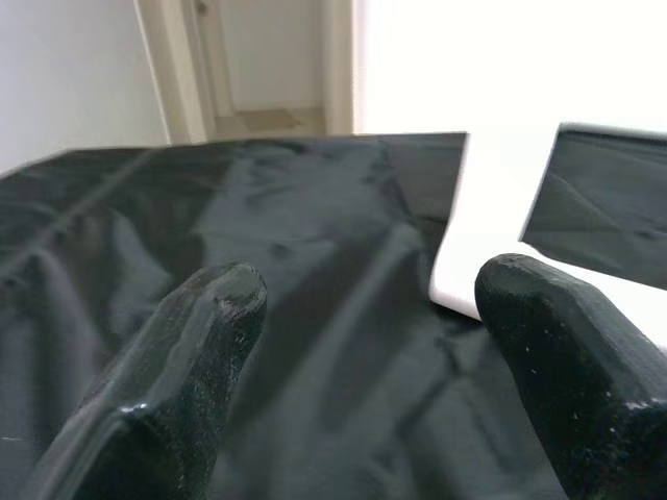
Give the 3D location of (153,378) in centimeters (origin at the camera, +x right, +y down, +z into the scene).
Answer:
(-2.6, 1.8, 6.0)

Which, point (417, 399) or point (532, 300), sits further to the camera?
point (417, 399)

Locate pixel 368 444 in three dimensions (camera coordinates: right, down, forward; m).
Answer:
(0.012, 0.069, 0.151)

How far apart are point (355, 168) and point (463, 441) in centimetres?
32.3

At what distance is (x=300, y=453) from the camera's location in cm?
14.8

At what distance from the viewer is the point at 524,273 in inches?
3.38

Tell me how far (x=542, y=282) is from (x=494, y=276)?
0.65 inches

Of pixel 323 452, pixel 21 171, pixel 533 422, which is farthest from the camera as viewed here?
pixel 21 171

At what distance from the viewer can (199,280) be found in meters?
0.083

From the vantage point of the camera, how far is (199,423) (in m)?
0.066

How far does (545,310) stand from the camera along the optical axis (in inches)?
2.93

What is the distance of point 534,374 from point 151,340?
0.066 metres

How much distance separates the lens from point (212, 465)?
0.245ft

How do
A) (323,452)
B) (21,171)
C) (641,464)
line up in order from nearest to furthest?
(641,464)
(323,452)
(21,171)

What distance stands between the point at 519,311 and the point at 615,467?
0.029 metres

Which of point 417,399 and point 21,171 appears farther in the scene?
point 21,171

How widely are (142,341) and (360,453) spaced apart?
4.19 inches

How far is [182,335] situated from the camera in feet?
0.216

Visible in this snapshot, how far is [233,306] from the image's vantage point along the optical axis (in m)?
0.080

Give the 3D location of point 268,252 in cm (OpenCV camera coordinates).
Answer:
(-4.2, 0.2, 26.6)

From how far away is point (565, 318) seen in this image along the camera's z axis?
0.070 metres

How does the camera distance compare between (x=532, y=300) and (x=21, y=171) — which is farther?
(x=21, y=171)
